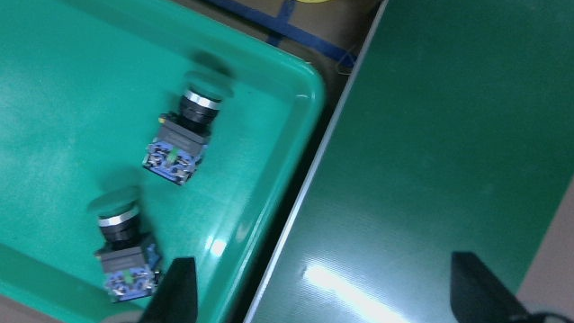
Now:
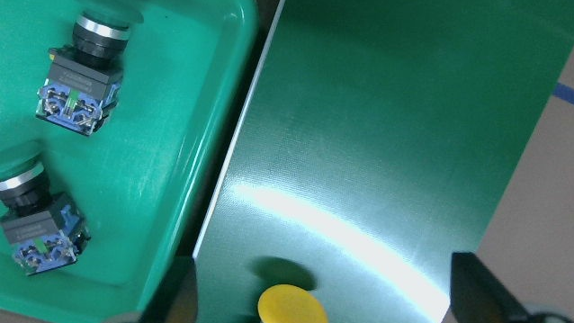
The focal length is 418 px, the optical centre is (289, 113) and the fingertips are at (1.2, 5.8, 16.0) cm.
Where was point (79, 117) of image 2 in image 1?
[175, 169]
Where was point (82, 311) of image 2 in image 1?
out of view
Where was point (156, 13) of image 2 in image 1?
[242, 90]
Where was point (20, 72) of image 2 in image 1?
[133, 131]
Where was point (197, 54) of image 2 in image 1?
[271, 124]
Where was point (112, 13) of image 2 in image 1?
[211, 89]
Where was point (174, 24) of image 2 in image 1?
[255, 99]
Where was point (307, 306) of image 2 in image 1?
out of view
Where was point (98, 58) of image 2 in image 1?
[196, 123]
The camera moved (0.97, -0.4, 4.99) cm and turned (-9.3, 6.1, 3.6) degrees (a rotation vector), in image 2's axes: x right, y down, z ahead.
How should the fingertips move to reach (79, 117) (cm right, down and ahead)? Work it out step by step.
In image 1: (175, 169)
Lens distortion: small
Corrected for the turn = (175, 169) rotated by (9.3, -6.1, -3.6) degrees = (129, 110)
Disparity in x = 129 - 79 = 50 px
Pixels from centre = 129 - 289 = -160 px
Depth = (focal length * move right - pixels from centre * move ahead) / disparity = (418 * 0.97 - (-160) * 4.99) / 50 = (405.46 - (-798.4)) / 50 = 1203.86 / 50 = 24.1 cm
Right of the camera = (x - centre x) * depth / focal length = (79 - 289) * 24.1 / 418 = -12.1 cm
Down from the camera = (y - centre y) * depth / focal length = (117 - 113) * 24.1 / 418 = 0.2 cm
Offset = (right, down, depth) - fingertips = (-12.1, 0.2, 24.1) - (1.2, 5.8, 16.0) = (-13.3, -5.6, 8.1) cm
Between the fingers? no
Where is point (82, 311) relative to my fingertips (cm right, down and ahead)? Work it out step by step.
In image 1: out of view, so can't triangulate
Depth ≈ 28.2 cm
Right of the camera = (x - centre x) * depth / focal length = (82 - 289) * 28.2 / 418 = -14.0 cm
Down from the camera = (y - centre y) * depth / focal length = (311 - 113) * 28.2 / 418 = 13.4 cm
Offset = (right, down, depth) - fingertips = (-14.0, 13.4, 28.2) - (1.2, 5.8, 16.0) = (-15.2, 7.6, 12.2) cm
Between the fingers? no
